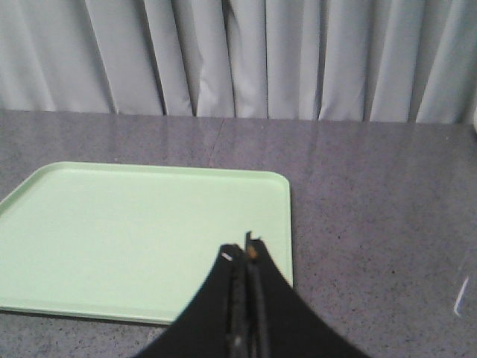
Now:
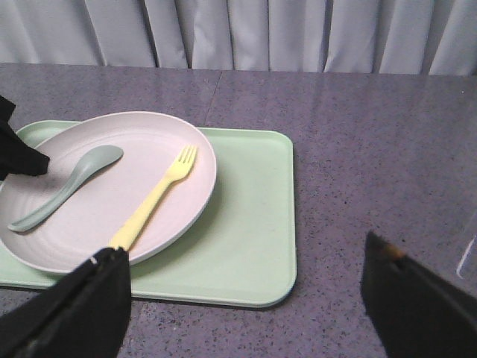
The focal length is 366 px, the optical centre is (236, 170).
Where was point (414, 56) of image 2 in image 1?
[401, 106]
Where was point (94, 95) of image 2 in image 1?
[106, 140]
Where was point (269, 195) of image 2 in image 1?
[268, 230]
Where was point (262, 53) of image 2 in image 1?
[261, 102]
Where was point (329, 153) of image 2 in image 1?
[323, 192]
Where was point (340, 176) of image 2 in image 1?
[334, 213]
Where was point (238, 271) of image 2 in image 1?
hidden
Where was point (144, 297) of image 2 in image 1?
[150, 323]
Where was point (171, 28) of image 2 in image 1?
[178, 81]
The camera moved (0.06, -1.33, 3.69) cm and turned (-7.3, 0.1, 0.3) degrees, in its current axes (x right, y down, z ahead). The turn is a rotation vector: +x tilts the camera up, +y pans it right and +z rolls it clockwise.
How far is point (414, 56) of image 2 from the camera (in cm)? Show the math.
Same point in image 1: (401, 106)
Lens distortion: small
Without the rotation = (401, 106) rotated by (7.3, -0.1, -0.3) degrees = (405, 56)
Parallax in x = 405 - 414 = -9 px, too small to triangulate
Depth by eye ≈ 67.3 cm
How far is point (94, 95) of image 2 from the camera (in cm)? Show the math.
Same point in image 1: (106, 140)
Lens distortion: small
Without the rotation = (106, 140) rotated by (7.3, -0.1, -0.3) degrees = (103, 93)
Parallax in x = 103 - 94 = 9 px, too small to triangulate
Depth by eye ≈ 63.2 cm
